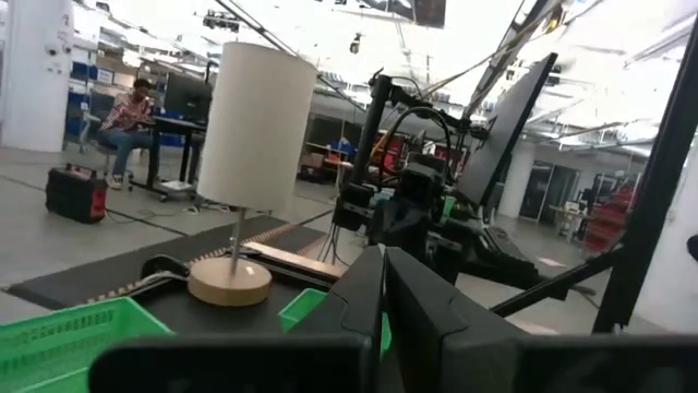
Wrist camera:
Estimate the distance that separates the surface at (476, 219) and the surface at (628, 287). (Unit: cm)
57.2 cm
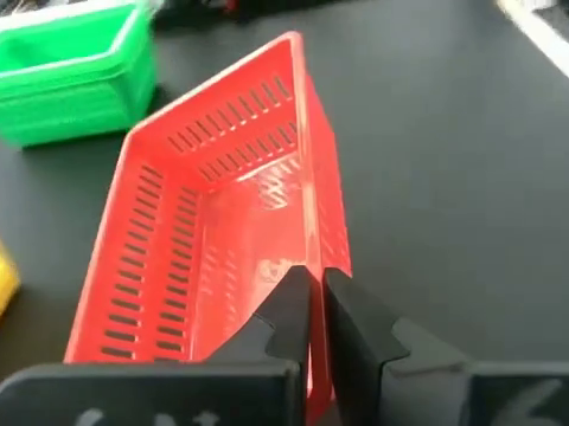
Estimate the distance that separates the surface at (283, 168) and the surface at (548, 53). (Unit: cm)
27.1 cm
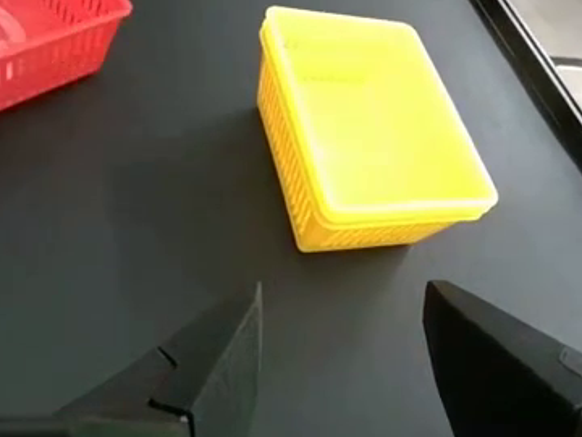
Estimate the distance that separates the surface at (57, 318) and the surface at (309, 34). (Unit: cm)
23.3 cm
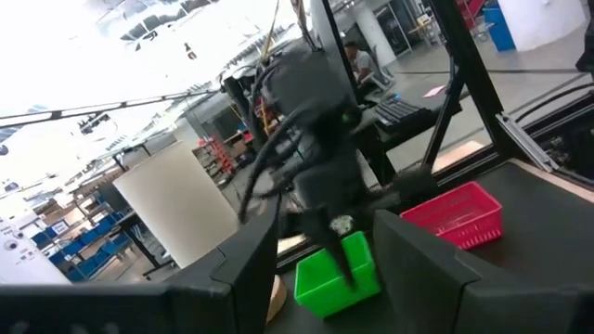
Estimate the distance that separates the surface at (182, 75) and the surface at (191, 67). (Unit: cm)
20.6 cm
